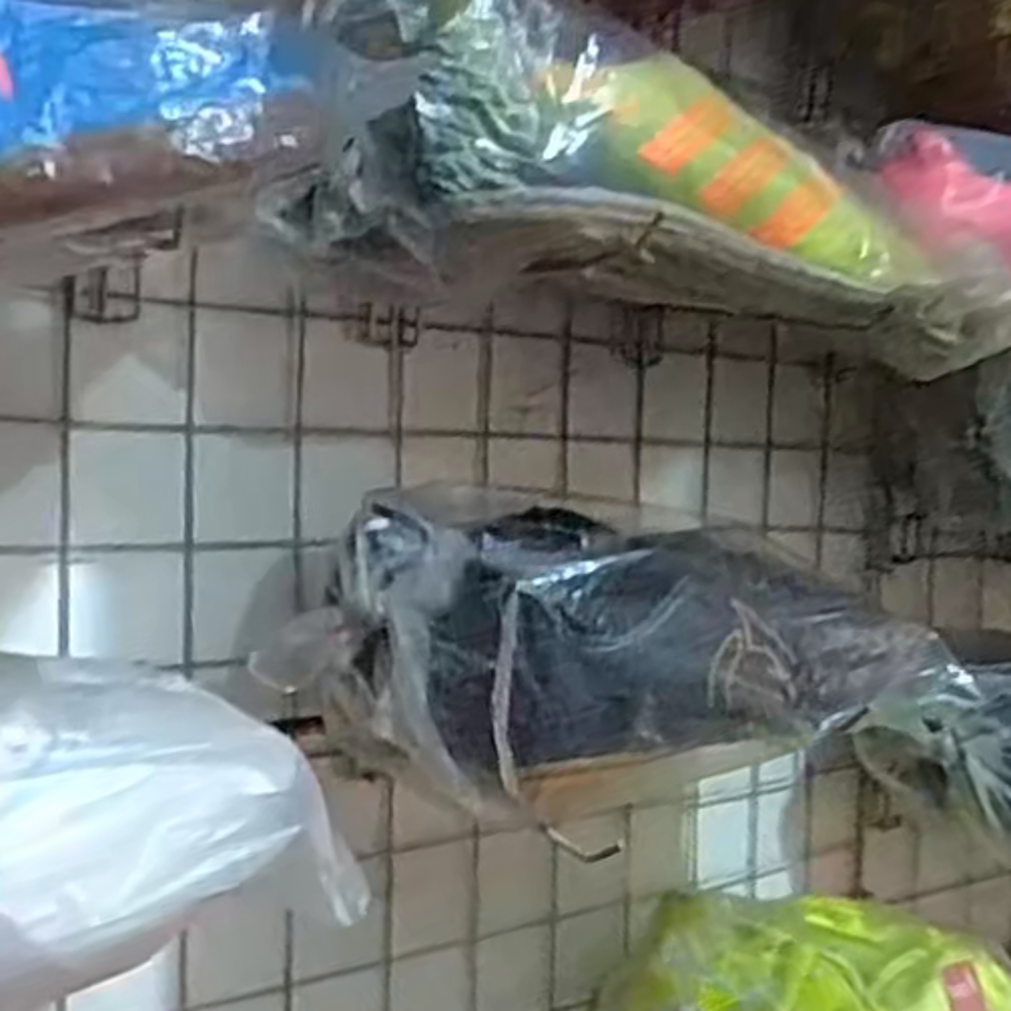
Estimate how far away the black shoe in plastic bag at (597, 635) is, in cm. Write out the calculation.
Opposite edges: (280, 631), (879, 698)
True size: about 25.9 cm
Size in pixels = sqrt((879 - 280)^2 + (698 - 631)^2) = 603 px
Focal length: about 1290 px
Distance = focal length * true size / size in pixels = 1290 * 25.9 / 603 = 55.4 cm
